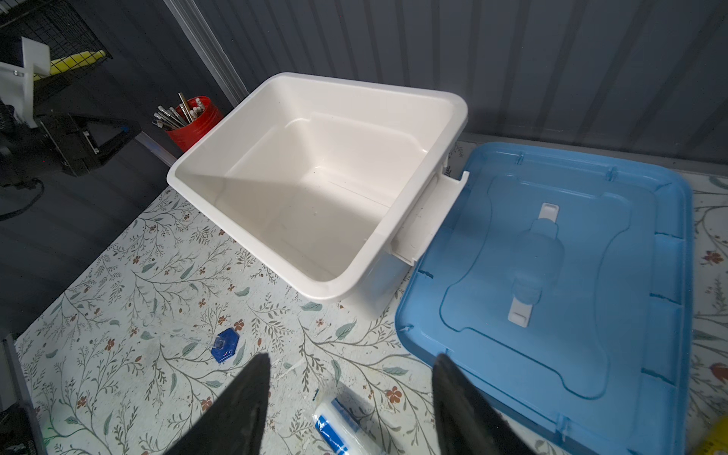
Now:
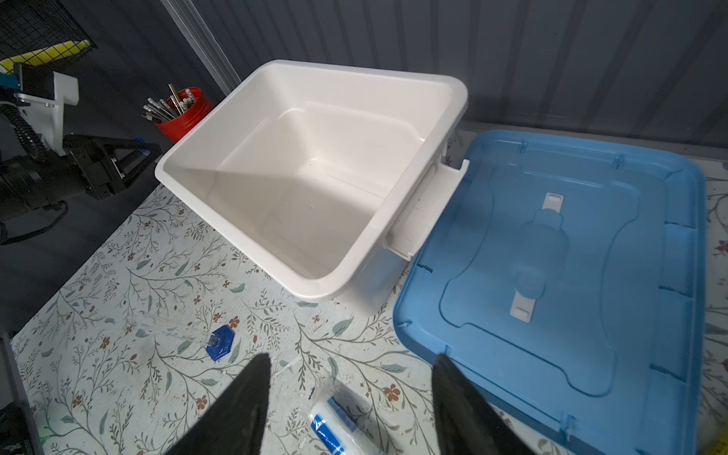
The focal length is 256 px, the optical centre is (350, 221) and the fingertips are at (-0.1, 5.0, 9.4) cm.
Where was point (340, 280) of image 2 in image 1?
[349, 283]
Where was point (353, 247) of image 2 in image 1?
[361, 252]
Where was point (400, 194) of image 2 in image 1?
[405, 201]
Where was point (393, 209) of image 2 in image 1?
[398, 216]
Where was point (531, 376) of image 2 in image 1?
[528, 379]
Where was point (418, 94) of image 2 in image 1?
[420, 109]
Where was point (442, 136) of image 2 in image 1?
[444, 148]
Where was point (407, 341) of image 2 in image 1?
[408, 344]
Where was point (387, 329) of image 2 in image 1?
[389, 333]
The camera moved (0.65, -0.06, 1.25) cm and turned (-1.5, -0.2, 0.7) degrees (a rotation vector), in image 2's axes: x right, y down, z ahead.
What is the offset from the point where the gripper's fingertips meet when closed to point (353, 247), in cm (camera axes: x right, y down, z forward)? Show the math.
Same point in image 1: (361, 252)
Lens distortion: small
Without the rotation = (361, 252) rotated by (1.5, 0.2, -0.7) degrees = (362, 245)
Parallax in x = 362 - 353 = 9 px, too small to triangulate
Depth by eye: about 18.2 cm
Right of the camera = (x - centre x) * depth / focal length = (353 - 350) * 18.2 / 256 = 0.2 cm
Down from the camera = (y - centre y) * depth / focal length = (247 - 221) * 18.2 / 256 = 1.8 cm
From the fingertips = (right, down, depth) - fingertips = (0.2, 1.8, 18.2) - (-0.1, 5.0, 9.4) = (0.3, -3.2, 8.8) cm
If I closed now, would that point be between the fingertips? no
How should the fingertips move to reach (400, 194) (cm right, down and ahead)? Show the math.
Same point in image 1: (405, 201)
Lens distortion: small
Without the rotation = (405, 201) rotated by (1.5, 0.2, -0.7) degrees = (406, 194)
Parallax in x = 406 - 400 = 6 px, too small to triangulate
Depth by eye: about 19.2 cm
Right of the camera = (x - centre x) * depth / focal length = (400 - 350) * 19.2 / 256 = 3.8 cm
Down from the camera = (y - centre y) * depth / focal length = (194 - 221) * 19.2 / 256 = -2.0 cm
From the fingertips = (right, down, depth) - fingertips = (3.8, -2.0, 19.2) - (-0.1, 5.0, 9.4) = (3.9, -7.0, 9.8) cm
If I closed now, would that point be between the fingertips? no
